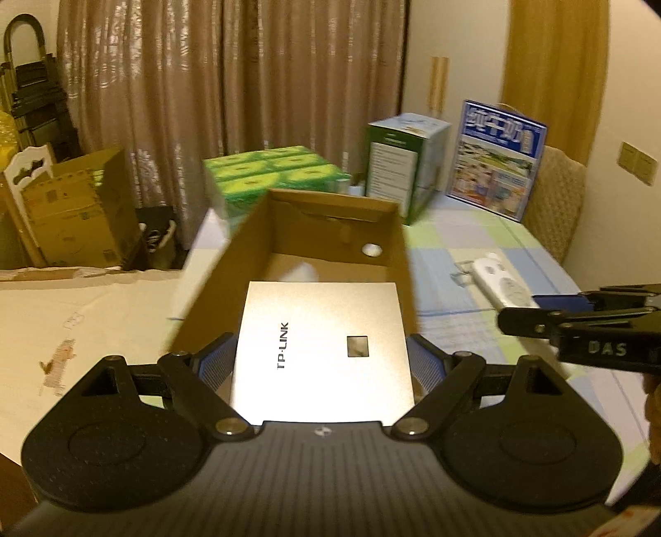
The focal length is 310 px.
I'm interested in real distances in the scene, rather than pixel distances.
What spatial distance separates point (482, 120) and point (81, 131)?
1933mm

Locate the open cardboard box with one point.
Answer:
(403, 264)

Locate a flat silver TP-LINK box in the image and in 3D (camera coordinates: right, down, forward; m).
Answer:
(322, 343), at (0.000, 0.039, 0.147)

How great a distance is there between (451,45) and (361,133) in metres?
0.712

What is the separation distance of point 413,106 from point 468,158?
2.290 ft

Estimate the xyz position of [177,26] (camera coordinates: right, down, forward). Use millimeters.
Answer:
(-702, -1133, 1026)

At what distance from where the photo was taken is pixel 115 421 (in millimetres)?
52

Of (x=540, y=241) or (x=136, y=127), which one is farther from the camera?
(x=136, y=127)

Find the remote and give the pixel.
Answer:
[502, 285]

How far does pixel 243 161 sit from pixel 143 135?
111.6cm

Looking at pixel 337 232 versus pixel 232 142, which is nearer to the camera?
pixel 337 232

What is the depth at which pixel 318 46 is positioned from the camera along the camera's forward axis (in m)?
1.200

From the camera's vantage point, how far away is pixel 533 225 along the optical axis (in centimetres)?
84.5

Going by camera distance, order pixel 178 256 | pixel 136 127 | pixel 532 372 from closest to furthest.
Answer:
1. pixel 532 372
2. pixel 136 127
3. pixel 178 256

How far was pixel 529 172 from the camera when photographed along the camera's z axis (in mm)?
631

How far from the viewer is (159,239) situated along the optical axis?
1391 mm

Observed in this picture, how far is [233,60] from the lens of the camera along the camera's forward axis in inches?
44.71

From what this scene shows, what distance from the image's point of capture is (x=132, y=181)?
4.830ft

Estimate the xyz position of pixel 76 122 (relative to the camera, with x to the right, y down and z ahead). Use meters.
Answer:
(-1.422, -0.803, 1.205)

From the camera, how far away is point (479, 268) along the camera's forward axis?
20.7 cm
